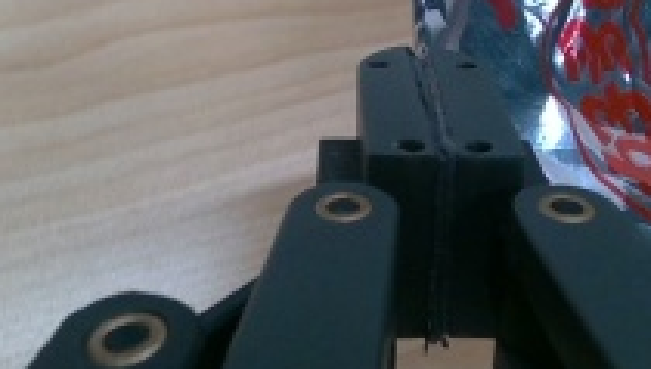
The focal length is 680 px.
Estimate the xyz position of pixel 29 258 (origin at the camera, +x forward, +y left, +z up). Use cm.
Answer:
(14.8, 6.2, -1.5)

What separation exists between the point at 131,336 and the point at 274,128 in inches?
4.70

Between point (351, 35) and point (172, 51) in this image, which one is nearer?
point (172, 51)

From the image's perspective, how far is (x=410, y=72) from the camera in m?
0.114

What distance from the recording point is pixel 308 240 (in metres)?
0.073

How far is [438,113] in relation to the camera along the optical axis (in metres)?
0.096

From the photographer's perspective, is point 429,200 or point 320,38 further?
point 320,38

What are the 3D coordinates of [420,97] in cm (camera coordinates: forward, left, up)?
(10.2, -1.5, 1.3)

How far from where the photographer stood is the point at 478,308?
0.301 ft

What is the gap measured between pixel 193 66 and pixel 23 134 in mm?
46

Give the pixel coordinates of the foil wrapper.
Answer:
(649,72)

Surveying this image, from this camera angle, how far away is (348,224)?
0.075 metres

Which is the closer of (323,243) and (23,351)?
(323,243)

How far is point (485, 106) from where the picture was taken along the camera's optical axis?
0.097 m

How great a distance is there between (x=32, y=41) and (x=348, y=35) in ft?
0.292

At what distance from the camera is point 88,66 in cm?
17.6

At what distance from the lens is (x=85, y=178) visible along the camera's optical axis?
0.161 m

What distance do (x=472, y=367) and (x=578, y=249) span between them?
0.098 metres
